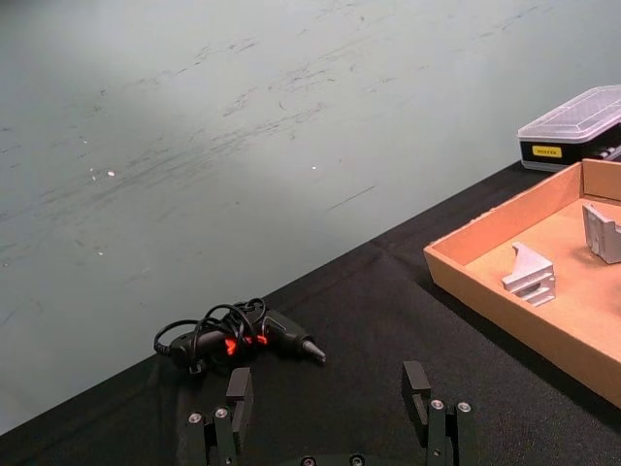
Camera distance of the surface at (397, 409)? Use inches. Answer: 10.5
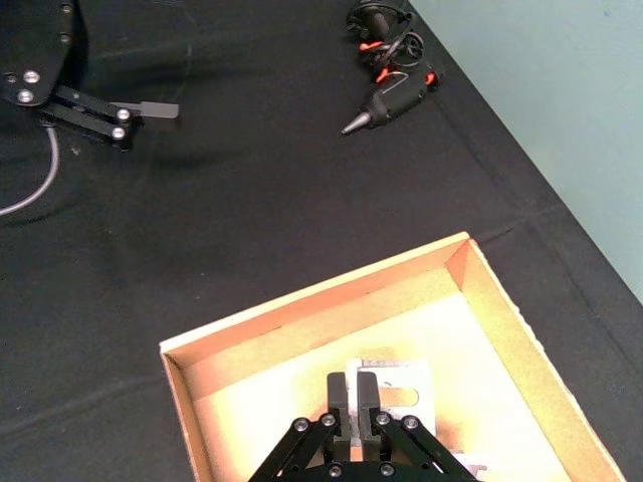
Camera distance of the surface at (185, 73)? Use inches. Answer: 13.6
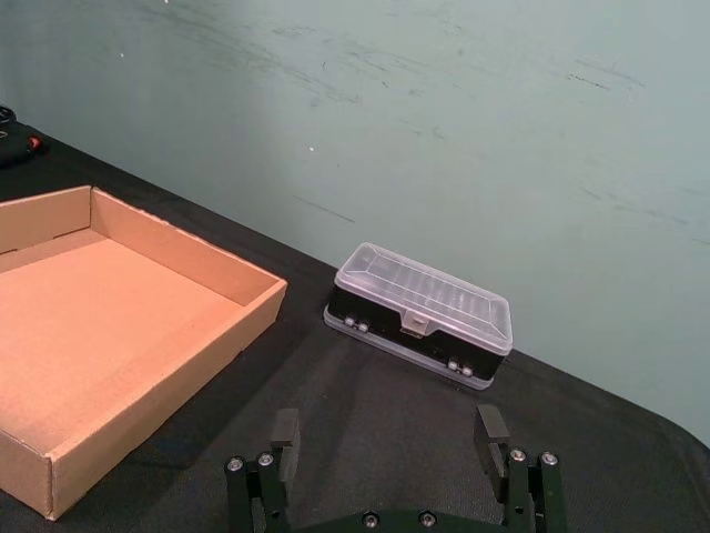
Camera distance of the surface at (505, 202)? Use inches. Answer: 25.8
